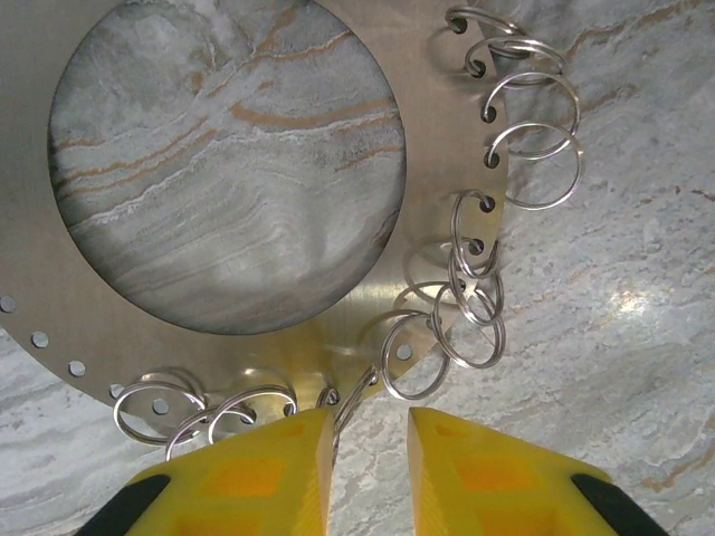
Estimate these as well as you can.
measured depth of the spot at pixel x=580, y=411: 0.127 m
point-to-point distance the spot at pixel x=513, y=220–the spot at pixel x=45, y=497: 0.147 m
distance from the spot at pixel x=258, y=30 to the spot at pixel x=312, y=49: 0.014 m
